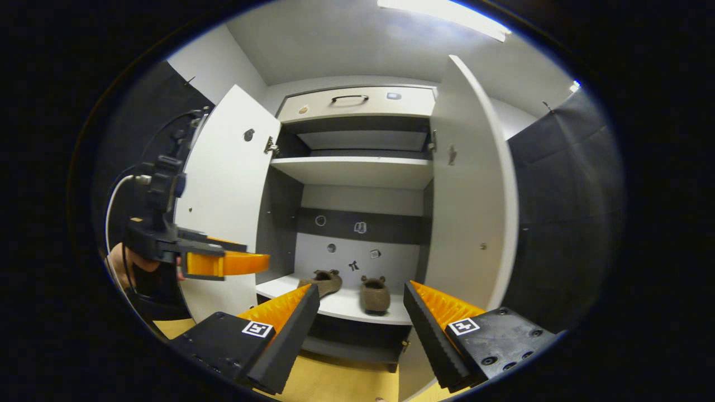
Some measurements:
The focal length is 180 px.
Query: what depth is the handle at (x=349, y=97) at
Result: 49.1 centimetres.
Query: What depth does the camera see point (x=281, y=85) at?
Result: 158.8 centimetres.
Query: How far does point (x=490, y=228) lie from the point of view of this shot?
Result: 14.0 centimetres.
Query: How much more remote from the camera is point (x=345, y=281) than point (x=405, y=311)?
Result: 23.7 centimetres.
Query: depth from camera for point (x=425, y=112)
Result: 43.6 centimetres.
